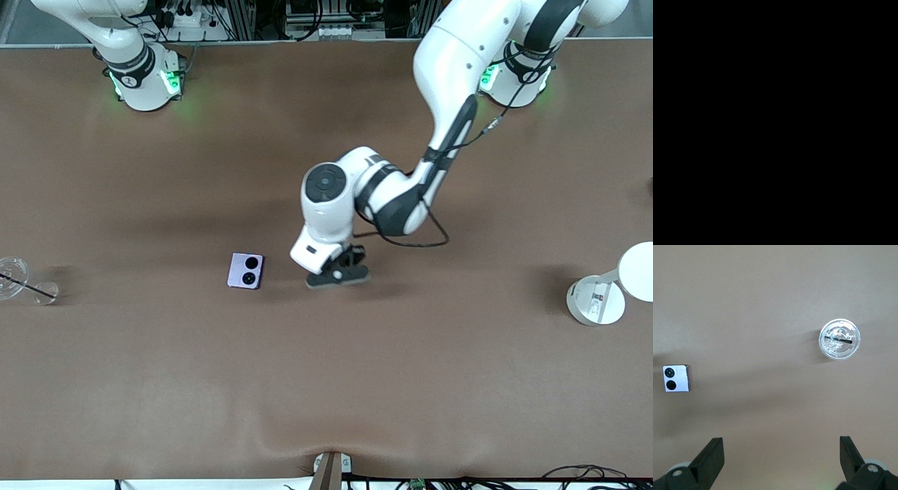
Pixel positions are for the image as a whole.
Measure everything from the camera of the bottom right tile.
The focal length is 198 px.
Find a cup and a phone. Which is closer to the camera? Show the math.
Cup: at (839, 339), depth ≈ 46.6 cm
Phone: at (677, 378), depth ≈ 61.8 cm
Comparison: 46.6 < 61.8
Closer: cup
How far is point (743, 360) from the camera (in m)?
0.622
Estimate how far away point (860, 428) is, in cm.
65.0
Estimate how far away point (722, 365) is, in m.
0.626
